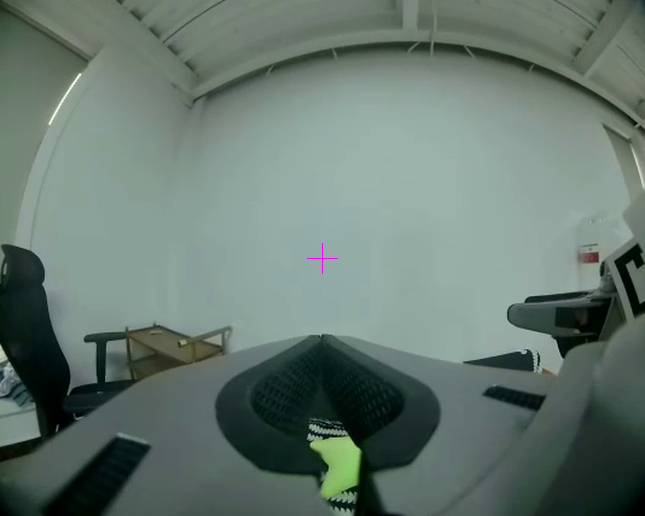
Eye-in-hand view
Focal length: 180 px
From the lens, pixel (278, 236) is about 96.8 centimeters away.
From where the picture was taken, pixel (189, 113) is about 117.9 centimeters away.
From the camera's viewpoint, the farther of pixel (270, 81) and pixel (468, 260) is pixel (270, 81).
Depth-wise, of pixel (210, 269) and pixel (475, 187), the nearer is pixel (475, 187).
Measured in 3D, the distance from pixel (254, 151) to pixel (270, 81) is 71.4 centimeters.
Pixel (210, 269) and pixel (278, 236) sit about 52.4 centimeters from each other.
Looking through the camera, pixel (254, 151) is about 103.9 centimeters away.
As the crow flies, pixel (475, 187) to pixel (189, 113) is 231.6 centimeters.
